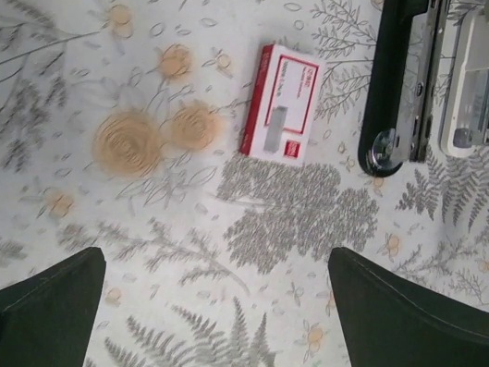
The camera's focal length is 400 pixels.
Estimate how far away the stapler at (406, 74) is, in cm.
25.2
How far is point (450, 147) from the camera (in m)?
0.297
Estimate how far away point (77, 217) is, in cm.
23.2
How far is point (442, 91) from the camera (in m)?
0.296
